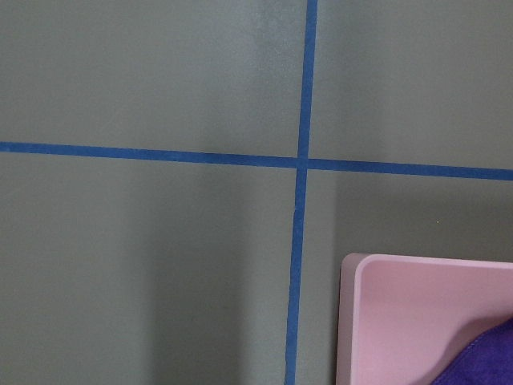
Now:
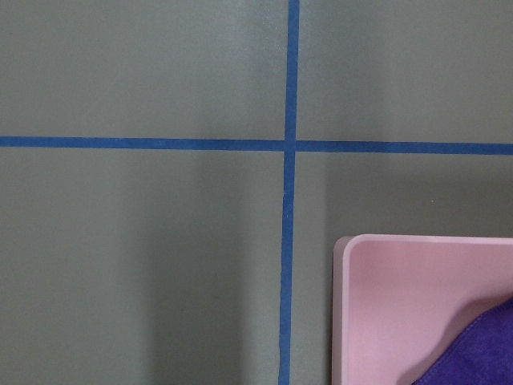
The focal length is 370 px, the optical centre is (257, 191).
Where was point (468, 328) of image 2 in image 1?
[469, 346]
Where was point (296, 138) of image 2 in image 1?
[309, 156]
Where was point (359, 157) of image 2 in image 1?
[368, 177]
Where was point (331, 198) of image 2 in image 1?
[340, 215]
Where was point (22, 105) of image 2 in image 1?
[44, 114]
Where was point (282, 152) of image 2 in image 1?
[294, 169]
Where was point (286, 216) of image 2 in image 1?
[296, 232]
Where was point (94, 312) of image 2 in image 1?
[105, 318]
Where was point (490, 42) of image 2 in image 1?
[497, 72]
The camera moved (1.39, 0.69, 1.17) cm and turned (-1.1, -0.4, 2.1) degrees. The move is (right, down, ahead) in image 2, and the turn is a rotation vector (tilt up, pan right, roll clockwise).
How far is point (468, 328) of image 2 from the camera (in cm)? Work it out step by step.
Same point in image 1: (469, 346)
Lens distortion: small
Corrected for the turn = (469, 346) rotated by (1.1, 0.4, -2.1) degrees = (476, 330)
Disparity in x = 476 - 468 = 8 px, too small to triangulate
Depth by eye: about 29.8 cm
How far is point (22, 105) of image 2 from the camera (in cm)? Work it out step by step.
Same point in image 1: (44, 114)
Lens distortion: small
Corrected for the turn = (44, 114) rotated by (1.1, 0.4, -2.1) degrees = (44, 115)
Disparity in x = 44 - 22 = 22 px
Pixels from centre = 44 - 257 = -213 px
Depth = (focal length * move right - pixels from centre * move ahead) / disparity = (370 * 1.39 - (-213) * 1.17) / 22 = (514.3 - (-249.21)) / 22 = 763.51 / 22 = 34.7 cm
